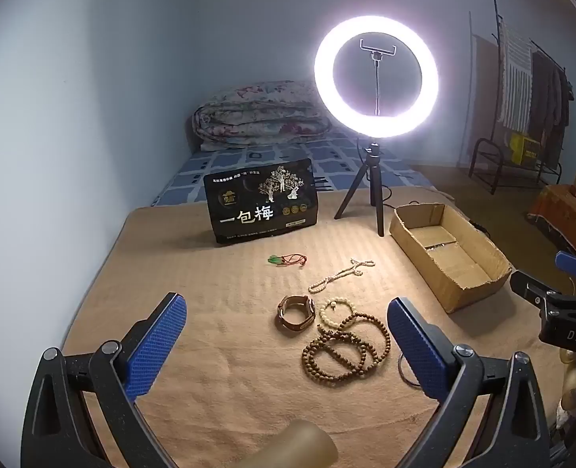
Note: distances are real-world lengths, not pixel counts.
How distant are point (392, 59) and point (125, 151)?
2.366 ft

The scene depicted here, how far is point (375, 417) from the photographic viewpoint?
223mm

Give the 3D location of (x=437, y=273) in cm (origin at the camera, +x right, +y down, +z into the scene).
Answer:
(25.0, 6.8, 35.2)

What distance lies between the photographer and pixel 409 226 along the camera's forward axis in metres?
0.529

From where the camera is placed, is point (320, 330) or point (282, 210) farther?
point (282, 210)

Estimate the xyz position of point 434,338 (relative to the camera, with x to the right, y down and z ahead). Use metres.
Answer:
(0.054, 0.039, 0.073)

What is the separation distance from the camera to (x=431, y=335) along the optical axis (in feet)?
0.246

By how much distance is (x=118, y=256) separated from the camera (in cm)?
48.0

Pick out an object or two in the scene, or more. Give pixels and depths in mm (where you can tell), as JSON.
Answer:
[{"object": "white bead necklace", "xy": [341, 275]}, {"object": "pale bead bracelet", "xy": [333, 312]}, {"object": "black snack bag", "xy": [262, 203], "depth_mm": 507}, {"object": "tripod", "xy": [377, 84], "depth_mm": 408}, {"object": "long brown bead string", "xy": [345, 352]}, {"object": "folded quilt", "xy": [260, 114], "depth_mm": 1093}]

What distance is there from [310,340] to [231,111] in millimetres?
1086

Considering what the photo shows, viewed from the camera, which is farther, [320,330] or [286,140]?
[286,140]

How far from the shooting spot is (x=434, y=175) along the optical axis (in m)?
1.668

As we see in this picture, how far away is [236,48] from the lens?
1171mm

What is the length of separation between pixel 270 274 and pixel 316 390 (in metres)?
0.229

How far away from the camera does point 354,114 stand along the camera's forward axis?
0.426 metres

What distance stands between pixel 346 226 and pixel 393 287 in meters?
0.206

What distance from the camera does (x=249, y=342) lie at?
0.328 metres

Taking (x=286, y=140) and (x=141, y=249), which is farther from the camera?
(x=286, y=140)
